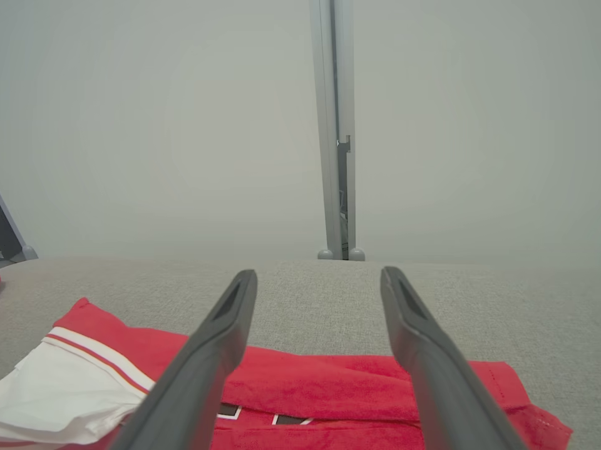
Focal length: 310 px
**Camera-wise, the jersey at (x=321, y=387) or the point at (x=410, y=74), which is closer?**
The jersey at (x=321, y=387)

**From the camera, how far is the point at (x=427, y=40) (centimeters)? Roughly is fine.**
54 centimeters

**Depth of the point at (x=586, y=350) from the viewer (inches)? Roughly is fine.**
9 inches

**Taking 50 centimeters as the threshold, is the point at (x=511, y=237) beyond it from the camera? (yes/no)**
Yes

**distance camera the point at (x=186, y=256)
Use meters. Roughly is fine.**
0.85 meters

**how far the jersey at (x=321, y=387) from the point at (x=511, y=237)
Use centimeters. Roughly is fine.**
61 centimeters

